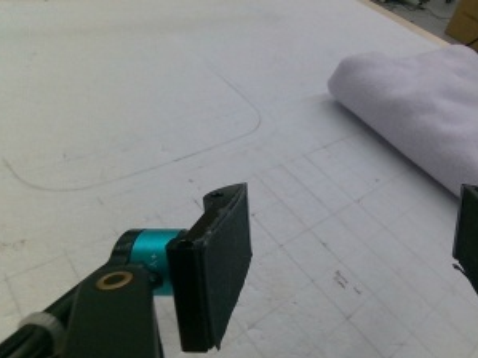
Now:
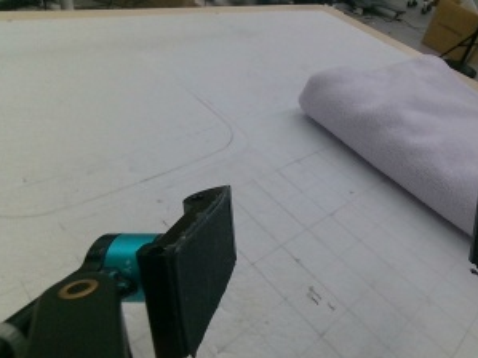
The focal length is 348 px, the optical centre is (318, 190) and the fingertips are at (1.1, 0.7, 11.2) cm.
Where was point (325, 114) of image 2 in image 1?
[355, 99]
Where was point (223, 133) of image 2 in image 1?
[251, 116]
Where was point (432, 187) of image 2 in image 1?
[463, 175]
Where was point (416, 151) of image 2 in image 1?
[448, 138]
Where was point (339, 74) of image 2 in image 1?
[371, 58]
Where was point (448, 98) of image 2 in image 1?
out of view
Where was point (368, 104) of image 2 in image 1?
[400, 90]
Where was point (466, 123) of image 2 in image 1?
out of view
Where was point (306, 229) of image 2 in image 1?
[332, 214]
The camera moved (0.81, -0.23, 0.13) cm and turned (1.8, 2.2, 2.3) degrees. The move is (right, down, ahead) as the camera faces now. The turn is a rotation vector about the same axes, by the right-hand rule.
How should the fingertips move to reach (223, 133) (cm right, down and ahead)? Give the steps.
Match in image 1: (251, 116)
Lens distortion: small
With the camera's turn undone = (251, 116) rotated by (-1.8, -2.2, -2.3) degrees = (235, 130)
Parallax in x = 235 - 223 = 12 px
Pixels from centre = 235 - 318 = -83 px
Depth = (focal length * move right - pixels from centre * move ahead) / parallax = (348 * 0.81 - (-83) * 0.13) / 12 = (281.88 - (-10.79)) / 12 = 292.67 / 12 = 24.4 cm
Right of the camera = (x - centre x) * depth / focal length = (223 - 318) * 24.4 / 348 = -6.7 cm
Down from the camera = (y - centre y) * depth / focal length = (133 - 190) * 24.4 / 348 = -4.0 cm
From the fingertips = (right, down, depth) - fingertips = (-6.7, -4.0, 24.4) - (1.1, 0.7, 11.2) = (-7.8, -4.7, 13.2) cm
Between the fingers? no
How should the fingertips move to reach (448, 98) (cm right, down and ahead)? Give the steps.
Match in image 1: out of view, so can't triangulate
Depth: about 29.5 cm
Right of the camera = (x - centre x) * depth / focal length = (448 - 318) * 29.5 / 348 = 11.0 cm
Down from the camera = (y - centre y) * depth / focal length = (98 - 190) * 29.5 / 348 = -7.8 cm
From the fingertips = (right, down, depth) - fingertips = (11.0, -7.8, 29.5) - (1.1, 0.7, 11.2) = (9.9, -8.5, 18.3) cm
Between the fingers? no
